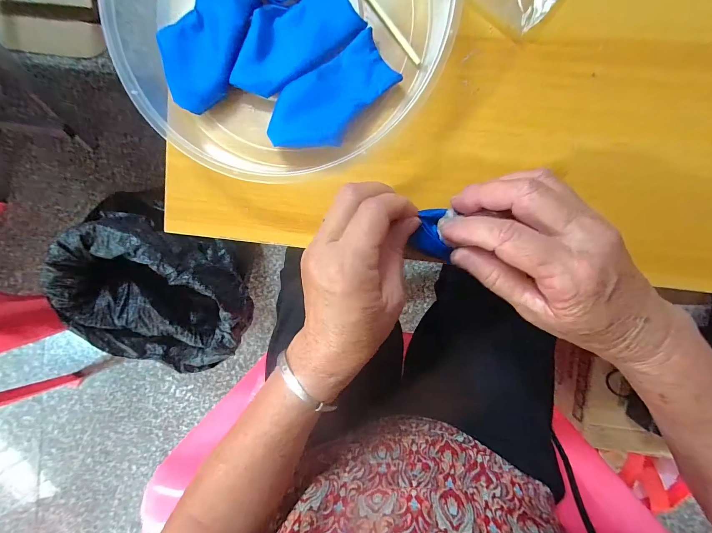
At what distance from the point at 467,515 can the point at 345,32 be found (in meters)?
0.372

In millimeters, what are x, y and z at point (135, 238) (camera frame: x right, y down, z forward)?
(-335, -42, 500)

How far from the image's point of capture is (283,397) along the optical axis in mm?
224

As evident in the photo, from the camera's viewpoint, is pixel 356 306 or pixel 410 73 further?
pixel 410 73

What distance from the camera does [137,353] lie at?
1.990ft

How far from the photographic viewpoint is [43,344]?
890 millimetres

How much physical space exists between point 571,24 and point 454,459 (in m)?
0.364

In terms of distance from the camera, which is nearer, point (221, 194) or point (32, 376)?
point (221, 194)

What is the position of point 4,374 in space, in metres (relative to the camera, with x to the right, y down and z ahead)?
(-0.994, 0.307, 0.930)

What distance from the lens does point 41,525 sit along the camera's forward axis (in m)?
1.001

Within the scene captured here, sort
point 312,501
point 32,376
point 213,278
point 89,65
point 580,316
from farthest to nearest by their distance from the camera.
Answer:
point 32,376
point 89,65
point 213,278
point 312,501
point 580,316

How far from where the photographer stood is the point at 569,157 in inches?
9.38

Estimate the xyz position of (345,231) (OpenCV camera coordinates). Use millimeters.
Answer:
(-6, -20, 193)

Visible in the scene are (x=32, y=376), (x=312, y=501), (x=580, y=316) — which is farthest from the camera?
(x=32, y=376)

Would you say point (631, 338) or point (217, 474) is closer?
point (631, 338)

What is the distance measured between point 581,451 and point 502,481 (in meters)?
0.211

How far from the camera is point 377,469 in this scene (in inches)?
11.50

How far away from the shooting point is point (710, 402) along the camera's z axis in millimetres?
191

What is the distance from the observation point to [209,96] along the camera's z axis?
245 mm

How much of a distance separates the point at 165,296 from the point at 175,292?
0.018 meters

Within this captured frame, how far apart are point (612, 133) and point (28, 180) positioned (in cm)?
121.9

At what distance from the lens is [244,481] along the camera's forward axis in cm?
22.7

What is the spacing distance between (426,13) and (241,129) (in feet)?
0.524
